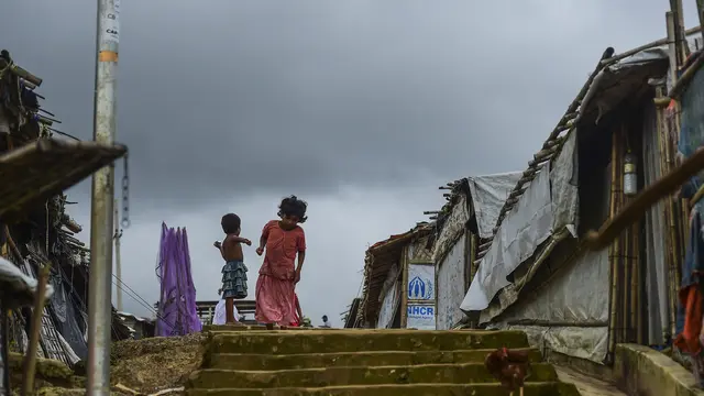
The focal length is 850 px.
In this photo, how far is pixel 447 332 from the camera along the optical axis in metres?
8.54

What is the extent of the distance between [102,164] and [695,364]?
15.2 feet

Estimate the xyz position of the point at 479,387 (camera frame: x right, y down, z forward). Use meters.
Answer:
(1.14, 1.70, 7.60)

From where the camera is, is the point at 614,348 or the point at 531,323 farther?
the point at 531,323

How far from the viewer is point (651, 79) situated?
8086 mm

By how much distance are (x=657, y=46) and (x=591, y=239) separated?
5.22m

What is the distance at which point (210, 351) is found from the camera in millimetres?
7938

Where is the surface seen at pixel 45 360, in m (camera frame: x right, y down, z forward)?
(-3.07, 1.62, 8.48)

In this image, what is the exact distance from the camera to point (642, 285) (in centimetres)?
869

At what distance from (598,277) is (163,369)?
16.7 feet

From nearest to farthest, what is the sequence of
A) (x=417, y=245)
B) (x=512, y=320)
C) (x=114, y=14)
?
1. (x=114, y=14)
2. (x=512, y=320)
3. (x=417, y=245)

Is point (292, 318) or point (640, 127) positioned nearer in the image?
point (640, 127)

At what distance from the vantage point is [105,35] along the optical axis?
688 cm

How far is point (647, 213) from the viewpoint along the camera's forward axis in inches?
339

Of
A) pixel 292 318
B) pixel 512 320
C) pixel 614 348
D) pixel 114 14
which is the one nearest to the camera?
pixel 114 14

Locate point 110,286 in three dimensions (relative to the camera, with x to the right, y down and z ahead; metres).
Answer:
(-1.85, 0.68, 6.48)

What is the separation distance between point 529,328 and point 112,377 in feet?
20.1

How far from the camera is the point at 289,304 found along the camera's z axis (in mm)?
10922

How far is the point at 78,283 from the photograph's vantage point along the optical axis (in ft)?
53.3

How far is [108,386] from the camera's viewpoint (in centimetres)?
629

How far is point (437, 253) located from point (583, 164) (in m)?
10.7

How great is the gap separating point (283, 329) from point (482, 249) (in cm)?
662

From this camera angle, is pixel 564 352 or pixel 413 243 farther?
pixel 413 243
